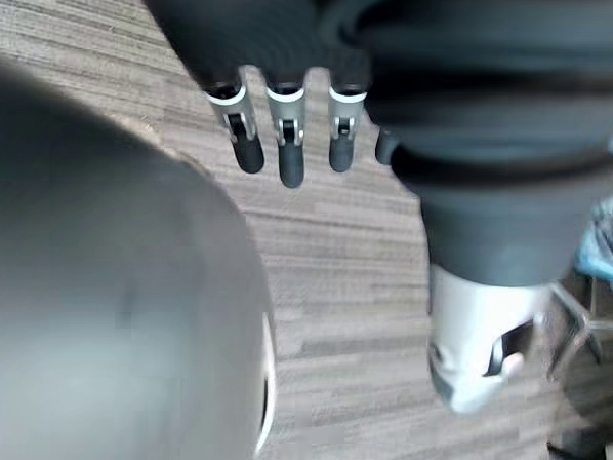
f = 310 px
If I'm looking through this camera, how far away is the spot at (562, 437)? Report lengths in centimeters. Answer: approx. 95.2 cm
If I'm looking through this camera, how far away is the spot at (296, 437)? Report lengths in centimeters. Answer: approx. 61.2 cm
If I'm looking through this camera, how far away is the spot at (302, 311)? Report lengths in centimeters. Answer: approx. 65.2 cm
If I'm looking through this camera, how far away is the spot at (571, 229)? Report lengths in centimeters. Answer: approx. 8.2 cm
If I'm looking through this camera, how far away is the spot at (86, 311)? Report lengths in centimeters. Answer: approx. 7.8 cm
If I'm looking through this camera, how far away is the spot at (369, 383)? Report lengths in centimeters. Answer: approx. 69.6 cm
